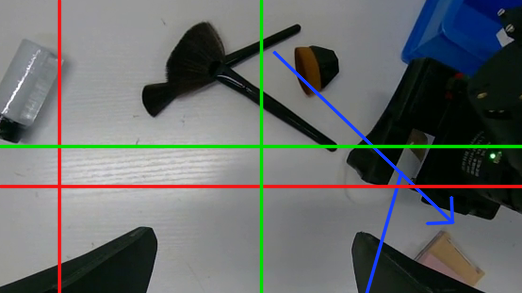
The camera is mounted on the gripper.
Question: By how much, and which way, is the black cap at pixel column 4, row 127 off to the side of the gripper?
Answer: 228 mm left

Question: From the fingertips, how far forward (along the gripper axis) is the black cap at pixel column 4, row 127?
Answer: around 169 mm

